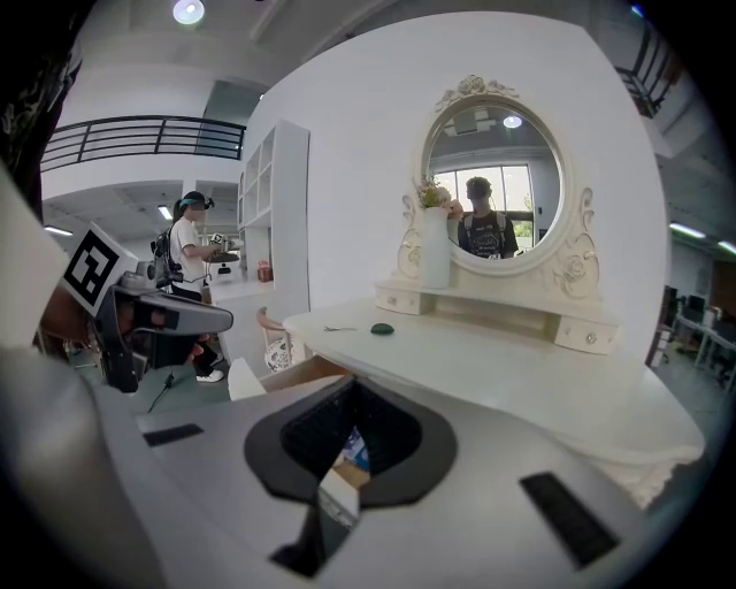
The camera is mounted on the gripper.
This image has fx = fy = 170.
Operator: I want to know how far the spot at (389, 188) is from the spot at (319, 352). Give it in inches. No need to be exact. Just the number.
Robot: 27
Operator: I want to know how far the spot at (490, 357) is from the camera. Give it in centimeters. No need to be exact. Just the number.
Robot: 28
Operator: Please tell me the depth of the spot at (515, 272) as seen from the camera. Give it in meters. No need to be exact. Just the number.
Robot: 0.41
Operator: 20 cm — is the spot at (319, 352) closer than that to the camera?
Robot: No.
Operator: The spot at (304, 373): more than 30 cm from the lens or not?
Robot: Yes.
